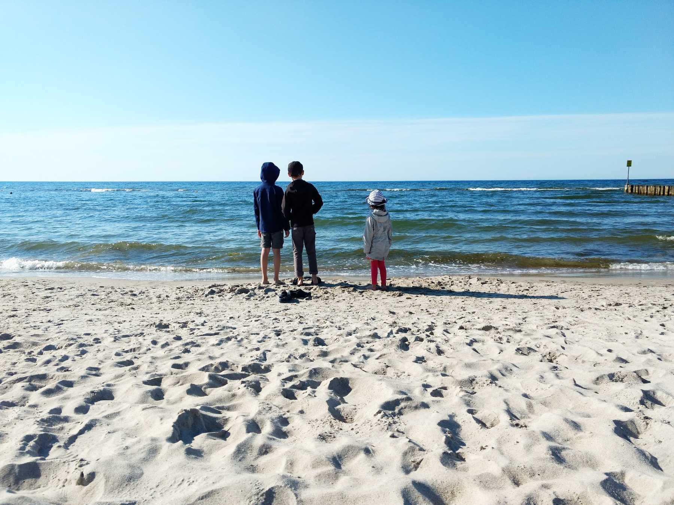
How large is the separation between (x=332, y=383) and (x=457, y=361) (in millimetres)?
1115

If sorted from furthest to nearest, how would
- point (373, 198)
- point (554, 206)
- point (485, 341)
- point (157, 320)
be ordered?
1. point (554, 206)
2. point (373, 198)
3. point (157, 320)
4. point (485, 341)

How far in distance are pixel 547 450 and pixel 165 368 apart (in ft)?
8.88

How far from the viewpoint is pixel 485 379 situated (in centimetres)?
328

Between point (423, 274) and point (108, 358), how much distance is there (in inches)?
265

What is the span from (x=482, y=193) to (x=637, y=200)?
13448 millimetres

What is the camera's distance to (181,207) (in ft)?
76.3

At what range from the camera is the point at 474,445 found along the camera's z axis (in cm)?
243

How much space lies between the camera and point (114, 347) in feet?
13.2

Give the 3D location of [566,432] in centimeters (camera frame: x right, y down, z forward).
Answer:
(129, 102, 252)

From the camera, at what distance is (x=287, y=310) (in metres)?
5.73

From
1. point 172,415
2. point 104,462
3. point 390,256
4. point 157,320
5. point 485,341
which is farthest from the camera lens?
point 390,256

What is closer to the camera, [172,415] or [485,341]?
[172,415]

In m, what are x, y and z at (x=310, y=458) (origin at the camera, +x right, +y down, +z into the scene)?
(-0.14, 1.05, 2.28)

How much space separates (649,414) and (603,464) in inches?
29.9

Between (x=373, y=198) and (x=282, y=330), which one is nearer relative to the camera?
(x=282, y=330)

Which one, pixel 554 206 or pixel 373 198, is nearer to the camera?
pixel 373 198

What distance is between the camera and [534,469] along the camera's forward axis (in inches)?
86.3

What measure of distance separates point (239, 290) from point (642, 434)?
5529 mm

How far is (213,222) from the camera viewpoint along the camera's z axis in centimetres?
1725

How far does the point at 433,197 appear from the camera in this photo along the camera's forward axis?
117ft

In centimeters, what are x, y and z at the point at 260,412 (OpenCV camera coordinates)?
(-47, 99, 276)

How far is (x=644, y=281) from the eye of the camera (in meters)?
8.47
